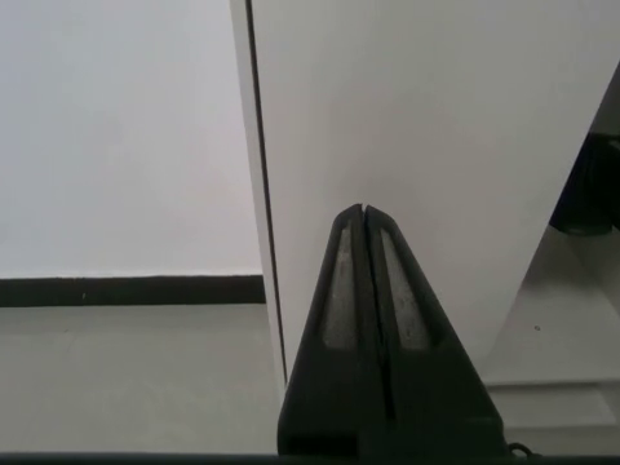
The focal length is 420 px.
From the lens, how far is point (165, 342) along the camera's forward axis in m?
0.674

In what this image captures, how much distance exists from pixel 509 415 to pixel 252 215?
0.459 m

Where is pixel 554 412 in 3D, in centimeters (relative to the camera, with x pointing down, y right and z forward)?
(25.3, 34.3, 57.0)

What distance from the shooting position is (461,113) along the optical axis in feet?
0.874

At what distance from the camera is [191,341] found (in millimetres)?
675

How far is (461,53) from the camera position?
0.243m

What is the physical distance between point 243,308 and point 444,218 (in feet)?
1.560

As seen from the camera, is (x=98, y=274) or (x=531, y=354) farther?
(x=98, y=274)

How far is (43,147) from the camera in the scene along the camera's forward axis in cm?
56.3

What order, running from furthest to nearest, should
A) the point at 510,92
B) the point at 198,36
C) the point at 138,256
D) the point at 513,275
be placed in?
the point at 138,256 > the point at 198,36 > the point at 513,275 > the point at 510,92

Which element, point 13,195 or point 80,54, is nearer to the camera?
point 80,54

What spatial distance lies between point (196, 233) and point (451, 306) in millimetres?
404

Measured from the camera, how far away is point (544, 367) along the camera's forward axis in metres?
0.495

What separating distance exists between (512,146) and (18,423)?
697 millimetres

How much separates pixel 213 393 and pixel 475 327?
1.278ft

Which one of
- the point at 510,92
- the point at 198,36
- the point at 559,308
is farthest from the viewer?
the point at 559,308

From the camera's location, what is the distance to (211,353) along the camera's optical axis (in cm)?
65.9

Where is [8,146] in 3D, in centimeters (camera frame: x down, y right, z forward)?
(-11.1, -39.0, 56.2)

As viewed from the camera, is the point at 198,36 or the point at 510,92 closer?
the point at 510,92

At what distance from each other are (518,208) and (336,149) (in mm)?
152

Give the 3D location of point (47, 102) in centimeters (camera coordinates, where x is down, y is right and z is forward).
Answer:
(-15.7, -31.8, 52.6)

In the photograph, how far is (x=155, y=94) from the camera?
1.695 feet

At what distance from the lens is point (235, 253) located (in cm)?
67.1
